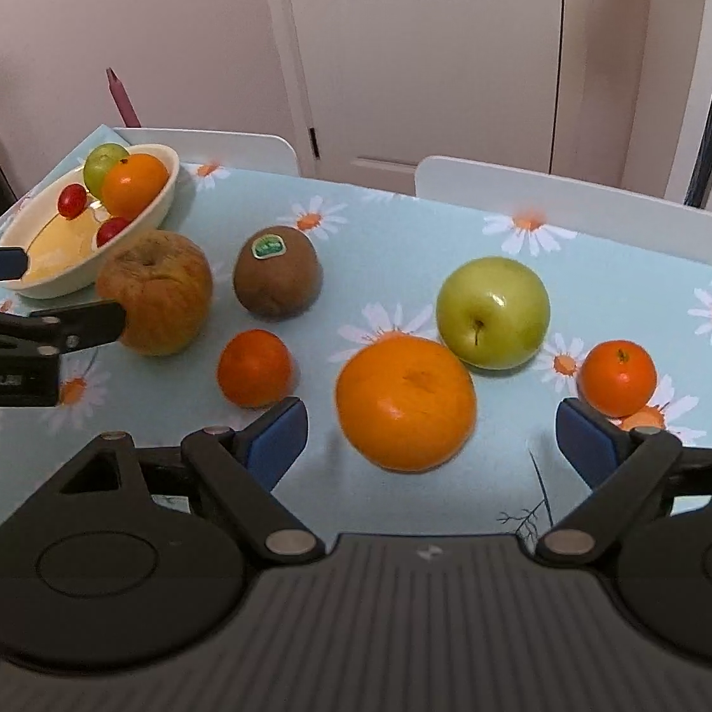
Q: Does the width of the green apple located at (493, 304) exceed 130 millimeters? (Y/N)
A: N.
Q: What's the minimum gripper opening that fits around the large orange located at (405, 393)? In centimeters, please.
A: 5.8
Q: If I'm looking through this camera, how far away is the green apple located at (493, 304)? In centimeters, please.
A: 21.0
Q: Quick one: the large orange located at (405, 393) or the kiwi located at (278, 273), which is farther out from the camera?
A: kiwi
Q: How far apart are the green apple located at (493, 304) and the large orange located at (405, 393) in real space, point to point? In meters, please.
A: 0.059
